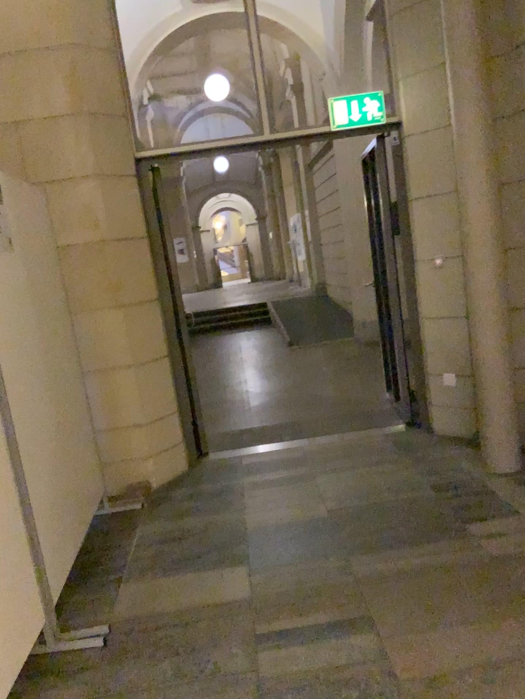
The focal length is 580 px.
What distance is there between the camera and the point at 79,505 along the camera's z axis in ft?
9.77

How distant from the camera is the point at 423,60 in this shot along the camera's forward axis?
3648 mm

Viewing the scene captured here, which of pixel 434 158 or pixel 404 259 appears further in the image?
pixel 404 259

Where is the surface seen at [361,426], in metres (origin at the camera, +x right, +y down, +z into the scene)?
(0.77, 0.65, 4.50)

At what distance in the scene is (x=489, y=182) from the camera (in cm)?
320

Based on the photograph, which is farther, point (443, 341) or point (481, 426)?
point (443, 341)

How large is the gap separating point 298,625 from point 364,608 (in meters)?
0.26

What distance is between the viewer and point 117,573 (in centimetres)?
280

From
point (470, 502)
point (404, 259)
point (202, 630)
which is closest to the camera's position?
point (202, 630)

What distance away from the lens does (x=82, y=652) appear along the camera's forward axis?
2.24m

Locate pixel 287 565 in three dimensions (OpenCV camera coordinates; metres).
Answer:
(0.12, 1.02, 2.67)

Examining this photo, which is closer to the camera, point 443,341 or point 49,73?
point 49,73

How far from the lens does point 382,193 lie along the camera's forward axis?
14.2ft

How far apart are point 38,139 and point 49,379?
166 cm

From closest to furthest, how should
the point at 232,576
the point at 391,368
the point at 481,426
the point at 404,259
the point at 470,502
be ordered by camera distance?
the point at 232,576
the point at 470,502
the point at 481,426
the point at 404,259
the point at 391,368

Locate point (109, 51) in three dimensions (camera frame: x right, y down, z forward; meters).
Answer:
(-0.94, -1.80, 3.61)

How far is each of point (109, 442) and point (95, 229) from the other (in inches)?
54.0

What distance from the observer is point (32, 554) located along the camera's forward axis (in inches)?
86.8

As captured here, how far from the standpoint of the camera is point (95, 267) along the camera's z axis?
12.0ft

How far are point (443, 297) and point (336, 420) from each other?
1.38m

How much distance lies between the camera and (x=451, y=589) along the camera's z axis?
2316mm

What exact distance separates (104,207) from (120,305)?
0.62 m

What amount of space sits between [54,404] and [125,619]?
3.35ft
